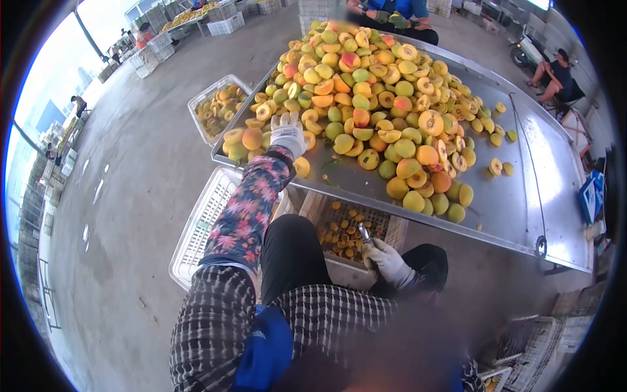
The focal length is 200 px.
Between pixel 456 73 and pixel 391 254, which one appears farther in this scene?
pixel 456 73

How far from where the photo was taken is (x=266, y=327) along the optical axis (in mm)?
220

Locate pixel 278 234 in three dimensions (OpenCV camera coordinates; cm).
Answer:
(-8.4, 10.0, 47.6)

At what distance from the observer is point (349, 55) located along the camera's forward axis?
0.567m

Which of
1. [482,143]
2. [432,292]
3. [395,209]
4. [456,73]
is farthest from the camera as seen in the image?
[456,73]

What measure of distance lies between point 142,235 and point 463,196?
1632mm

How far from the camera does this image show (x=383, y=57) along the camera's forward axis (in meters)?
0.570

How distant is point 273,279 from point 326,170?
1.114 feet

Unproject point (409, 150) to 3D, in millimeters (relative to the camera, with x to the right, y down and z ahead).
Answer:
(253, -112, 474)

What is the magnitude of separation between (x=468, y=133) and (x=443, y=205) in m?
0.382

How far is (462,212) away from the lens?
45.9cm

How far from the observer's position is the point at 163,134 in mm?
1316

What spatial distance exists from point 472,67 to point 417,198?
3.805 ft

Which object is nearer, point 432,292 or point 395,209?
point 432,292

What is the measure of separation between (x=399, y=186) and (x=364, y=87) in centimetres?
33.3

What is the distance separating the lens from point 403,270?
14.09 inches

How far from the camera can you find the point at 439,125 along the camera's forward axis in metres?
0.473

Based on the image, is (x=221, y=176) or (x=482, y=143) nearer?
(x=482, y=143)

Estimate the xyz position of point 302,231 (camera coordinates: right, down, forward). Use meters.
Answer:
(-0.025, 0.090, 0.469)

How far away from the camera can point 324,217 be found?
0.937m

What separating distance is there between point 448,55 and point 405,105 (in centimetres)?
85.5

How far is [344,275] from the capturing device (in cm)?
80.9

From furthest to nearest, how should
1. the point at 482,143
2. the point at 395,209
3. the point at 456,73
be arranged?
the point at 456,73
the point at 482,143
the point at 395,209
